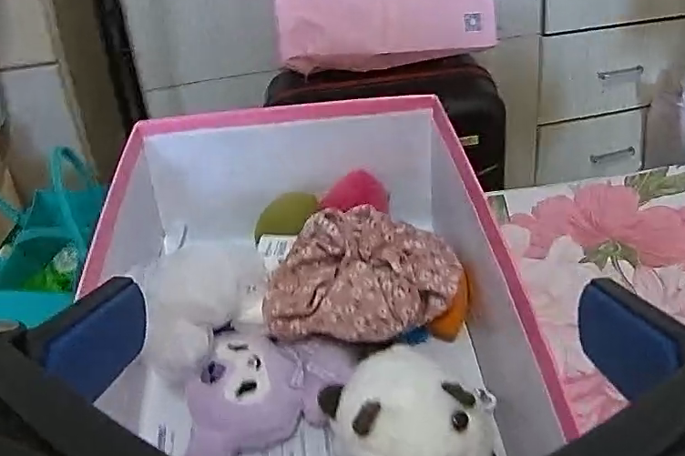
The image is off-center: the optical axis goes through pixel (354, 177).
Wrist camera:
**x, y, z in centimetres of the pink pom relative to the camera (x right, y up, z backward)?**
0.3, -4.0, -46.1

